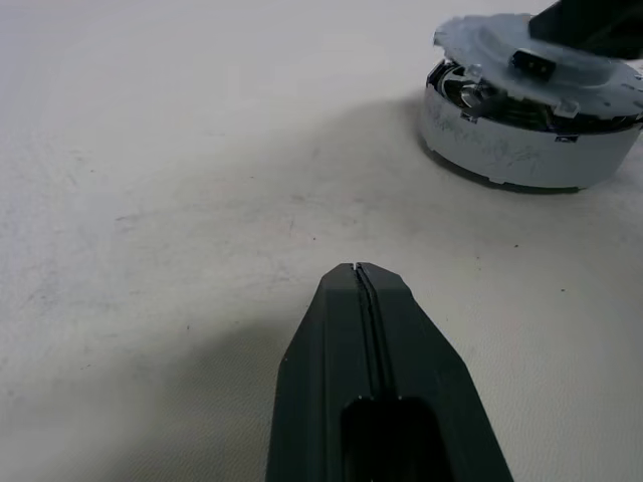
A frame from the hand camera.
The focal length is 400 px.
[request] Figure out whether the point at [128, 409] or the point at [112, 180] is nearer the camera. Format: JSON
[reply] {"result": "point at [128, 409]"}
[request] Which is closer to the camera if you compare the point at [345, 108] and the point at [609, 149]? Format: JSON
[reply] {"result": "point at [609, 149]"}
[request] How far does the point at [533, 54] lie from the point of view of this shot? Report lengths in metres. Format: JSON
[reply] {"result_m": 0.144}
